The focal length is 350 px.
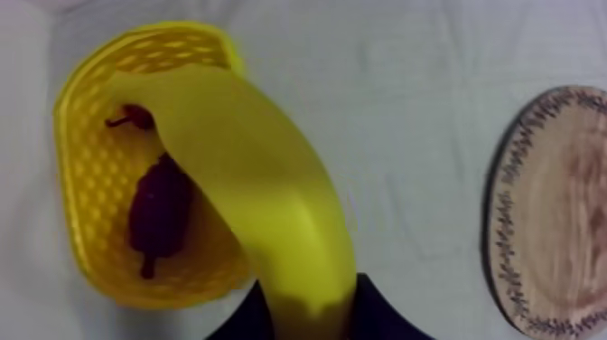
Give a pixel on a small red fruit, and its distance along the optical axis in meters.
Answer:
[135, 116], 0.315 meters

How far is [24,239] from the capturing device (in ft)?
1.037

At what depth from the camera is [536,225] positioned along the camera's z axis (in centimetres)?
32.8

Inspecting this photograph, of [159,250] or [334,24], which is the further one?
[334,24]

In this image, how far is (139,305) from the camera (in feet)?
0.842

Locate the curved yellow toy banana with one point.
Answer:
[262,199]

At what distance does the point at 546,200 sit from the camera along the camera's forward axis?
0.327 metres

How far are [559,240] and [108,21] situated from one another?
0.634m

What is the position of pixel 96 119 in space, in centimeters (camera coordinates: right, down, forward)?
(-19.5, -5.0, 28.6)

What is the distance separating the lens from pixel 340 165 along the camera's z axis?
13.97 inches

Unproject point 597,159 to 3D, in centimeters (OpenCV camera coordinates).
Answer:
(36.2, -1.7, 31.6)

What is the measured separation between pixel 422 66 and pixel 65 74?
45.8cm

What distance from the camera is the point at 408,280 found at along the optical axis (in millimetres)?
351

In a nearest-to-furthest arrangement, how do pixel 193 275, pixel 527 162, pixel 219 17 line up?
pixel 193 275 < pixel 527 162 < pixel 219 17

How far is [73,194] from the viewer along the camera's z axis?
10.13 inches

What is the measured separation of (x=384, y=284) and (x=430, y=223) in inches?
3.18

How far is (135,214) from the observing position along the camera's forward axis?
0.310 m

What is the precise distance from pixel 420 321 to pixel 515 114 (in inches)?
10.00

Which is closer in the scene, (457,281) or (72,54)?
(457,281)
